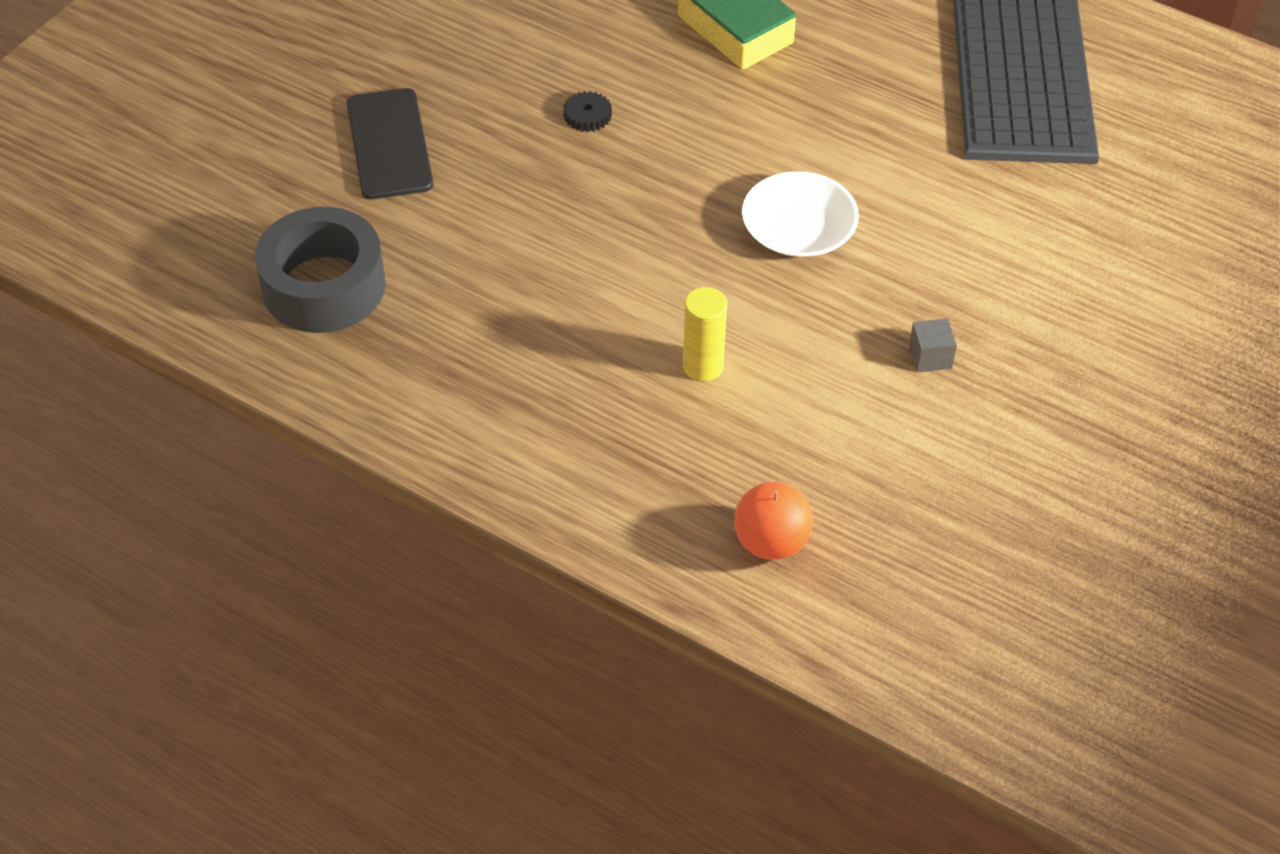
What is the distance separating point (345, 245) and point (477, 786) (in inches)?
28.99

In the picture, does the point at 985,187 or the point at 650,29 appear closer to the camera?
the point at 985,187

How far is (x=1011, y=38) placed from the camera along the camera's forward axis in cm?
203.9

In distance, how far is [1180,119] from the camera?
1.99 meters

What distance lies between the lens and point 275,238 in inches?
71.60

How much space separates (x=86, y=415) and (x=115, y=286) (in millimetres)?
820

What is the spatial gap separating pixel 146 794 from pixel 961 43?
124.2 centimetres

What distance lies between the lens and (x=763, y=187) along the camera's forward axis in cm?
190.3

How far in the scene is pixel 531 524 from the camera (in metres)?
1.68

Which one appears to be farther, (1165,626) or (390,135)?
(390,135)

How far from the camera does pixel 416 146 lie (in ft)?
6.40

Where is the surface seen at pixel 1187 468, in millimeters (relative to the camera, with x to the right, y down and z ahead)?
(477, 36, 1721)

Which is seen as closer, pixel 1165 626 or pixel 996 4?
pixel 1165 626

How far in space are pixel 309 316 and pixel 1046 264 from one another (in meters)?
0.69

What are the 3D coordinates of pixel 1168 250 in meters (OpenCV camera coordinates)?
(0.503, -0.168, 1.880)

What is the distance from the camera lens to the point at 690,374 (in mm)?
1776

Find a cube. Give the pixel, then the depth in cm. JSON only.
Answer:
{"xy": [932, 345], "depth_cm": 176.3}

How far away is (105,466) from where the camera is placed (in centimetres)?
256.8
